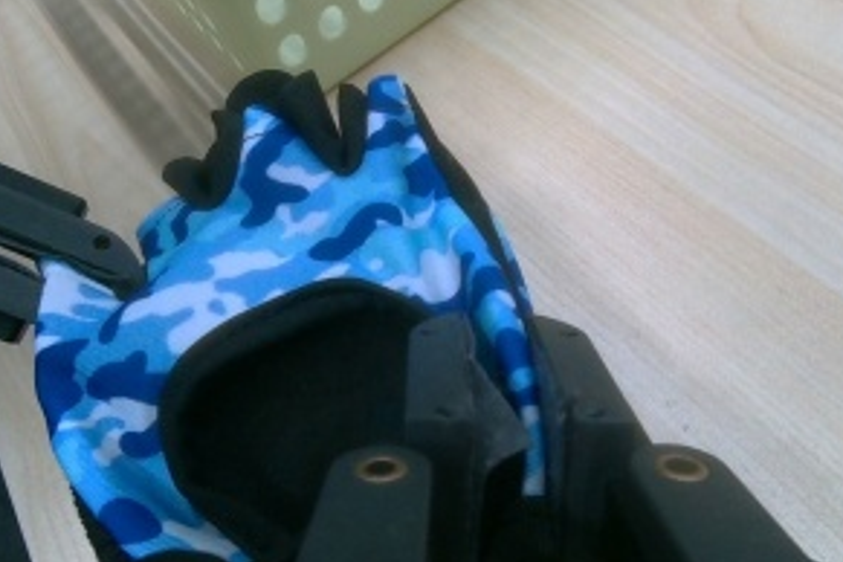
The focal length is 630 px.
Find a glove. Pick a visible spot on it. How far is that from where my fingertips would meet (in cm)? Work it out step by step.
Where the fingertips would meet: pixel (483, 361), depth ≈ 11.2 cm
Glove: pixel (224, 378), depth ≈ 9.2 cm
Forward = object depth − fingertip depth = 9.2 − 11.2 = -2.0 cm
Right of the fingertips ≈ -3.9 cm
Down from the fingertips ≈ 0.1 cm
Total distance = √(forward² + right² + down²) = √((-2.0)² + (-3.9)² + 0.1²) = 4.4 cm
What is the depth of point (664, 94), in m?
0.180
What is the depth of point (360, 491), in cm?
6.3
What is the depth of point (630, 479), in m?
0.066
